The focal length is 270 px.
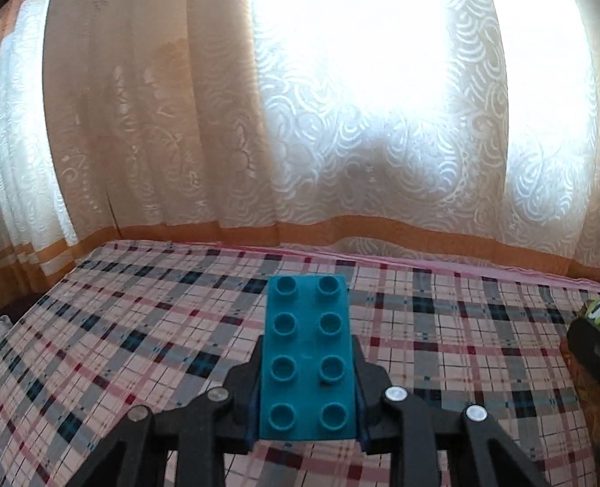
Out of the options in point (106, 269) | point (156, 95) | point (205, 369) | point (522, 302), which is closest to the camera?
point (205, 369)

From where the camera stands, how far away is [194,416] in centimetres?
6.0

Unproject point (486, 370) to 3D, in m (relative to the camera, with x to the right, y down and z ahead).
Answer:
(0.145, 0.093, 0.156)

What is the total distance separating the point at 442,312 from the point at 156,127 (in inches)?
15.72

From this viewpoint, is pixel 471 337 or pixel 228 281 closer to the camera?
pixel 471 337

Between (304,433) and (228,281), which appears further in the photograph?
(228,281)

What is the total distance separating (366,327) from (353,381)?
142 mm

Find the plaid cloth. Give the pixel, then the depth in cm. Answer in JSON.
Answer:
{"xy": [137, 326], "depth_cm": 22.4}

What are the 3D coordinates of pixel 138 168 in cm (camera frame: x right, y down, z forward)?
(-23.7, -11.7, 33.9)

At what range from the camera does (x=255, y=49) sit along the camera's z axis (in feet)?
0.720

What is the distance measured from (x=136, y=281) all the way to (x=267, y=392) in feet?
0.970

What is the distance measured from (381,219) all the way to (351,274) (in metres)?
0.089

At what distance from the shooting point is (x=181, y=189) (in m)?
0.346

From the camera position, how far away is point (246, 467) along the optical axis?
0.370ft

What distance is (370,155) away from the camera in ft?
0.975

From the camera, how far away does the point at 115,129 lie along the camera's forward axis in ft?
1.018

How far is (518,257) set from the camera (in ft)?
0.862

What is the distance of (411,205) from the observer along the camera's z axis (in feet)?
0.964

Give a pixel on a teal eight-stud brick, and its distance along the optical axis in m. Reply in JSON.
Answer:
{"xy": [307, 357], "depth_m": 0.084}
